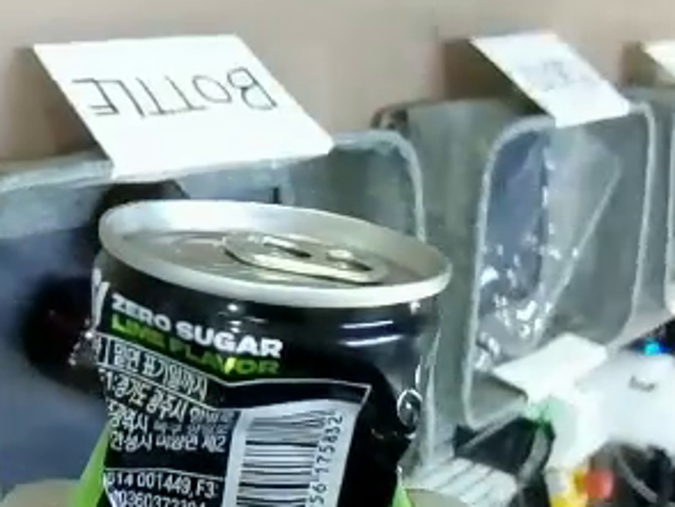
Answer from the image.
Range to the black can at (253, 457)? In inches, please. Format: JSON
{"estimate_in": 4.1}

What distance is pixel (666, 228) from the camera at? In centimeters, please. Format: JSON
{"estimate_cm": 78.9}

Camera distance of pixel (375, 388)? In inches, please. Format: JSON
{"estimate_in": 4.2}

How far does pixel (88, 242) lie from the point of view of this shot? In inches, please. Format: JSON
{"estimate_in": 16.7}

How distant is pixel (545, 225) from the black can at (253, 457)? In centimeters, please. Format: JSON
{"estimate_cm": 68.2}

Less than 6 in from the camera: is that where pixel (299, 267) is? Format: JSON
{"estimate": true}

